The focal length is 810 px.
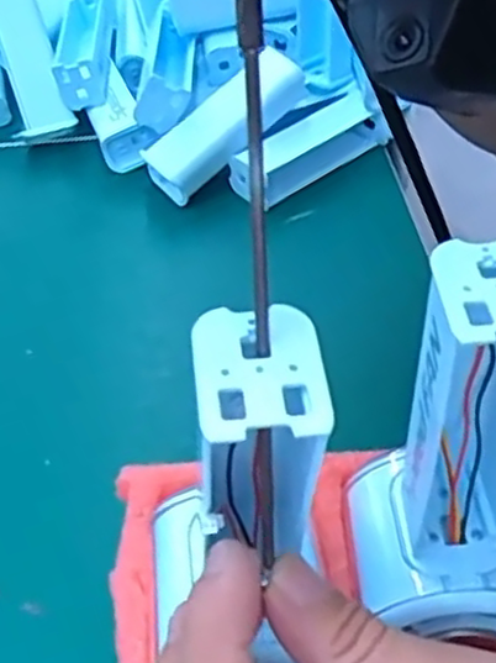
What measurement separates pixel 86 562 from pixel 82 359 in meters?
0.108

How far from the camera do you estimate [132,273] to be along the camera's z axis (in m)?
0.432

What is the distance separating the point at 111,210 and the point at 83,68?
87 millimetres

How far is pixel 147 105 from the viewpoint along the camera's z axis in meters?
0.461

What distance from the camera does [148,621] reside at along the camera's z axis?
25.2 cm

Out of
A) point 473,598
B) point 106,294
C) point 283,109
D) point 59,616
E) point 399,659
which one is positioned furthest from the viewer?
point 283,109

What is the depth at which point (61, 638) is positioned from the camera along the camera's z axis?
11.60 inches

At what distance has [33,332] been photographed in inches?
15.80

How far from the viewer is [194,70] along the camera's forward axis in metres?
0.502

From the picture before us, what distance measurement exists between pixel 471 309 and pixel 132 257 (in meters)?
0.290

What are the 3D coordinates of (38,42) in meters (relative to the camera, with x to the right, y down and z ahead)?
(-0.142, -0.195, 0.537)

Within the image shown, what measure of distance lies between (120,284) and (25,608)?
0.181 metres

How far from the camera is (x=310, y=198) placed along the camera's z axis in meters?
0.471

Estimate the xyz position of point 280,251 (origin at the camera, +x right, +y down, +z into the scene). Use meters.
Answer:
(0.017, -0.045, 0.447)

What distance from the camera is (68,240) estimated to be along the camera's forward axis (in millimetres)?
456

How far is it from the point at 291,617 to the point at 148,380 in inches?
8.29

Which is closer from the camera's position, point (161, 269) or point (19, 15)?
point (161, 269)

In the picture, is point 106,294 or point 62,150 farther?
point 62,150

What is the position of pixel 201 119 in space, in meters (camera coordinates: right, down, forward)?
(-0.027, -0.121, 0.458)

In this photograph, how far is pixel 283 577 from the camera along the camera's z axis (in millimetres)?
182

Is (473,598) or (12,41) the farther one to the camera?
(12,41)

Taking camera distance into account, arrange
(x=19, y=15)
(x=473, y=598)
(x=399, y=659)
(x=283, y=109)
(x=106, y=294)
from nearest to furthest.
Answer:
(x=399, y=659)
(x=473, y=598)
(x=106, y=294)
(x=283, y=109)
(x=19, y=15)

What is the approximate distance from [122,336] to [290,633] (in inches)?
9.49
